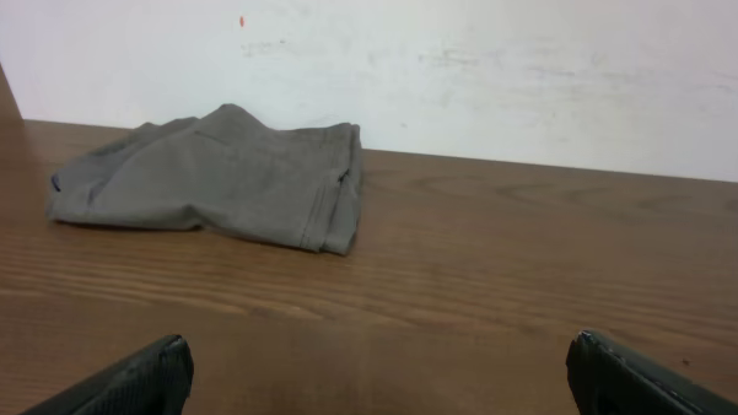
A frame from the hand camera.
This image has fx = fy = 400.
Of the point at (357, 109) and the point at (220, 140), which one is farther from the camera?
A: the point at (357, 109)
B: the point at (220, 140)
Answer: A
What's the distance to the point at (624, 393) from the camera position?
A: 73mm
B: 39mm
C: 136mm
D: 254mm
Answer: A
Which one is closer up, the point at (243, 249) or the point at (493, 208)?
A: the point at (243, 249)
B: the point at (493, 208)
Answer: A
From the camera, how far is the point at (414, 143)?
A: 411mm
B: 594mm
Answer: B
Depth estimate for the point at (411, 317), please.
A: 324mm
B: 196mm
C: 119mm
Answer: A
Find the distance between the point at (624, 393) and the point at (411, 317).
A: 93mm
B: 257mm
C: 56mm
D: 155mm
Answer: B
